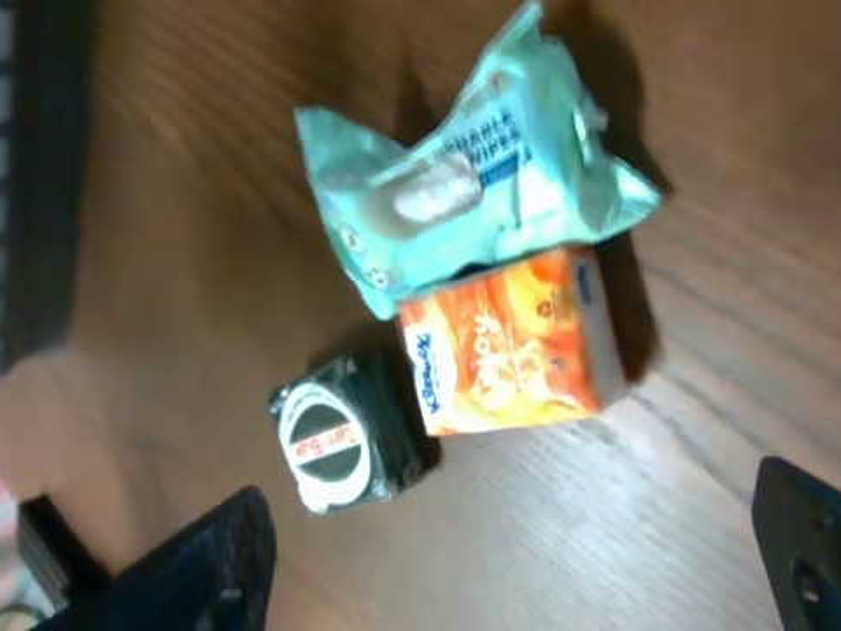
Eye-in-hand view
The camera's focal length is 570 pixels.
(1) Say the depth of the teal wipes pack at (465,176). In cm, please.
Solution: Its depth is about 18.1 cm.
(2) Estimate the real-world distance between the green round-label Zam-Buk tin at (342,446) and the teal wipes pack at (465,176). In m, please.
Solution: I get 0.133 m.
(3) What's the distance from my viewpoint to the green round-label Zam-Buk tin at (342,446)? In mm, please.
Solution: I'd estimate 246 mm.
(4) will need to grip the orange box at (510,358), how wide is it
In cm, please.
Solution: Probably around 5.3 cm.
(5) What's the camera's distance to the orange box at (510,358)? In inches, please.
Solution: 7.3 in or so.
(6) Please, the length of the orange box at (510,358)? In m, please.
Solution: Roughly 0.074 m at its longest.
